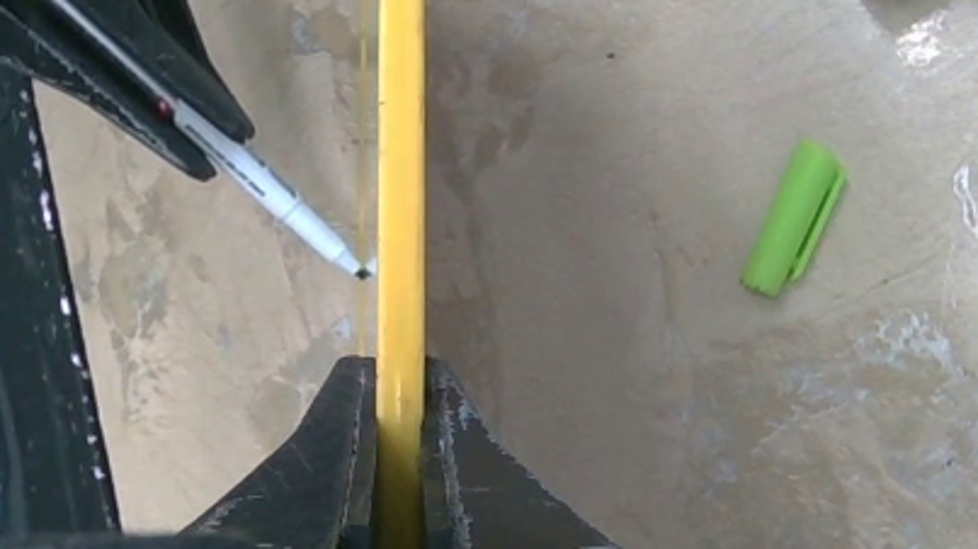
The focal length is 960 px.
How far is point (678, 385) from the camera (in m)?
0.27
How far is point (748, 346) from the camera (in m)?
0.26
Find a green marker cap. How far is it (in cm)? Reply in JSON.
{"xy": [814, 178], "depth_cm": 25.0}
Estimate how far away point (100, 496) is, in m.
0.38
